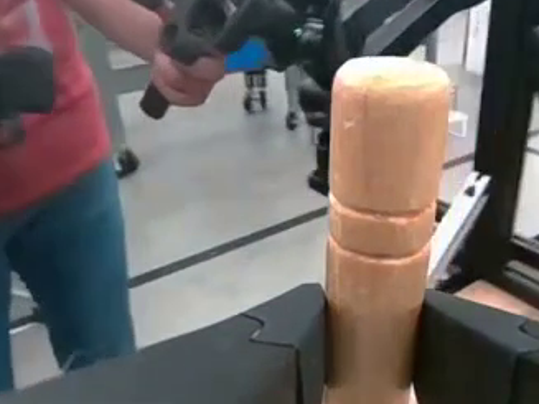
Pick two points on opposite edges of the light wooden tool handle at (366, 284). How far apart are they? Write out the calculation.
Real size ≈ 1.7 cm
Edges: (324, 283), (425, 287)
Apparent size = √((425 - 324)² + (287 - 283)²) = 101 px
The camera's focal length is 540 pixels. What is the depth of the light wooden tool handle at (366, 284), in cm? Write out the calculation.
Depth = focal length × real size / apparent size = 540 × 1.7 / 101 = 9.1 cm
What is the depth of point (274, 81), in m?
3.994
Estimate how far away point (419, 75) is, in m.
0.077
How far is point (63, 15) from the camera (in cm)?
65.7
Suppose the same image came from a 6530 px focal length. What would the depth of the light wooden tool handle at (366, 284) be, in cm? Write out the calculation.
Depth = focal length × real size / apparent size = 6530 × 1.7 / 101 = 109.9 cm
